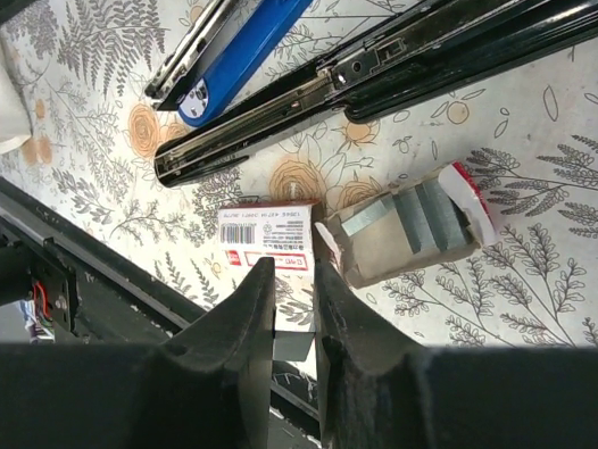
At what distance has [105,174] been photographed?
37.3 centimetres

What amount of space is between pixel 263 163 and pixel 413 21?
0.123 meters

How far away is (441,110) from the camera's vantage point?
0.189m

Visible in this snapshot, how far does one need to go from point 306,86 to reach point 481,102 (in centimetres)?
7.5

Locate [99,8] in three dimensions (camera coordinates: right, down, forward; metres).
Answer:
(-0.151, -0.164, 0.330)

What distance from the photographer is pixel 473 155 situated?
0.185m

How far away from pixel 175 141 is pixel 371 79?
138mm

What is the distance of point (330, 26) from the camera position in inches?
8.40

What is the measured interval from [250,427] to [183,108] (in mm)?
248

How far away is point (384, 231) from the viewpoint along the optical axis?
21.3 centimetres

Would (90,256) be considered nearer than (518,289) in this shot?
No

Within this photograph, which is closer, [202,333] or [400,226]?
[202,333]

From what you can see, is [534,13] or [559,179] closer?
[534,13]

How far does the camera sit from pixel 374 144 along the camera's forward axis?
0.212 meters

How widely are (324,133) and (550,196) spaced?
0.355ft

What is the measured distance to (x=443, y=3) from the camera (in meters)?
0.153

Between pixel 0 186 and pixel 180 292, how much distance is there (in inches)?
14.10

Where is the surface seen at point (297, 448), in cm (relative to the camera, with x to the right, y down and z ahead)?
(-0.1, 14.6, 29.2)

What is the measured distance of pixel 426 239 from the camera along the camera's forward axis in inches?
7.75

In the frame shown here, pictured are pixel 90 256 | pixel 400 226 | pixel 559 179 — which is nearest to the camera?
pixel 559 179

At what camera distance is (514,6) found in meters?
0.139

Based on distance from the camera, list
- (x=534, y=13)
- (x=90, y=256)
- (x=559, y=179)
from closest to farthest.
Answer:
(x=534, y=13), (x=559, y=179), (x=90, y=256)

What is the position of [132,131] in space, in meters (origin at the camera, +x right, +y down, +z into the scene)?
(-0.127, -0.071, 0.335)
